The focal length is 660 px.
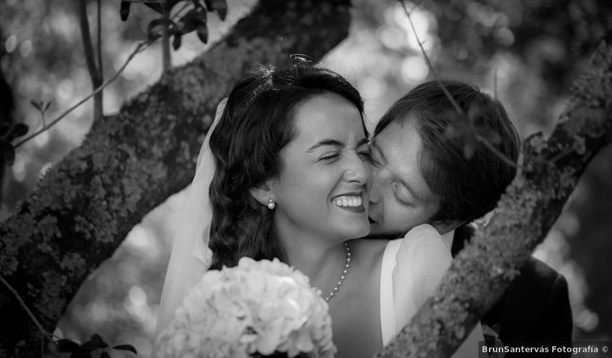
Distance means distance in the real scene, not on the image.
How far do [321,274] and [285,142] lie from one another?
0.71 metres

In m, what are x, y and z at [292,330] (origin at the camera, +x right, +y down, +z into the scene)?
(-0.04, 0.50, 2.21)

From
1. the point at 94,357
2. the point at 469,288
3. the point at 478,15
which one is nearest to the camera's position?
the point at 469,288

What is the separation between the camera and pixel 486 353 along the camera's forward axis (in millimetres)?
3002

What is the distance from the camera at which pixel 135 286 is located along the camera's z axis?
9.59m

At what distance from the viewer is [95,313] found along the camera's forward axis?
357 inches

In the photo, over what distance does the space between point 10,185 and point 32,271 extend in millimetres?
4790

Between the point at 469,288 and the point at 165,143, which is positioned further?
the point at 165,143

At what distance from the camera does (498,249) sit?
1995mm

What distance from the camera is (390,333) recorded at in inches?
122

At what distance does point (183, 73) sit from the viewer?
3.63 meters

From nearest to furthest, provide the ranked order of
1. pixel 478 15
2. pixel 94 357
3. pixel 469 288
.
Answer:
1. pixel 469 288
2. pixel 94 357
3. pixel 478 15

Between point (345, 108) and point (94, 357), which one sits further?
point (94, 357)

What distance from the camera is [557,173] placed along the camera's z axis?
1.96 meters

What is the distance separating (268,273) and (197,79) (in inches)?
62.7

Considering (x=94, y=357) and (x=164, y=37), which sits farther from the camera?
(x=94, y=357)

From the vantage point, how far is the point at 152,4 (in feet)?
11.7

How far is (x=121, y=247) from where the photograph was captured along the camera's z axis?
9.98 meters

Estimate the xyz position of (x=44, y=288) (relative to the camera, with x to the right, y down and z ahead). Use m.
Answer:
(-1.27, 0.53, 3.22)

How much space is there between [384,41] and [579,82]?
29.1 feet

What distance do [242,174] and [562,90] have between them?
6.20 meters

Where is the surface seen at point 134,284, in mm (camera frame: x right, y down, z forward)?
(-2488, 1534, 9609)

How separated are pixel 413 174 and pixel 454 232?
825 mm
